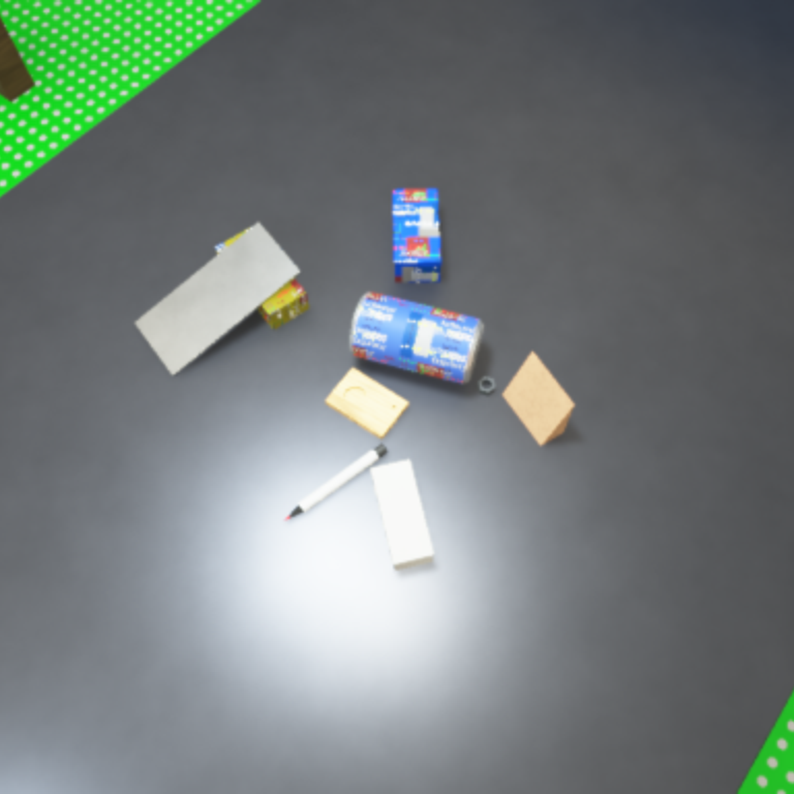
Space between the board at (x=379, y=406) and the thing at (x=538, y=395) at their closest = 3.8 inches
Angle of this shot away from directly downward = 27 degrees
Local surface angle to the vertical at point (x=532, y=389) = 24 degrees
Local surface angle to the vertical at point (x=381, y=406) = 89 degrees
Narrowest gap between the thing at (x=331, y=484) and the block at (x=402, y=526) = 0.4 inches
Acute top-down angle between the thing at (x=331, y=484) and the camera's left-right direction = 38 degrees
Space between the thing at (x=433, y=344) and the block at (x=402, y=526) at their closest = 3.6 inches
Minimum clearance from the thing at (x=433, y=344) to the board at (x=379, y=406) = 0.5 inches
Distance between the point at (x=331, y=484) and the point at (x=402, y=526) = 3.2 inches
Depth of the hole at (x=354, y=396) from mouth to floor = 0.2 inches
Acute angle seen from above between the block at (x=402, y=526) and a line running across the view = 77 degrees
